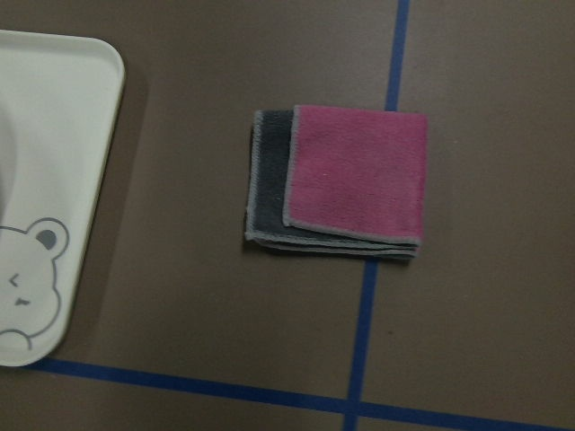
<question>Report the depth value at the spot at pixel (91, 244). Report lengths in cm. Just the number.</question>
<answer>32.7</answer>
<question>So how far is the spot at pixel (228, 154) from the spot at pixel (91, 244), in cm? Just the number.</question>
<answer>13.0</answer>
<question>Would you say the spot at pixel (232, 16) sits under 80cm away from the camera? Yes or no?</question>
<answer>Yes</answer>
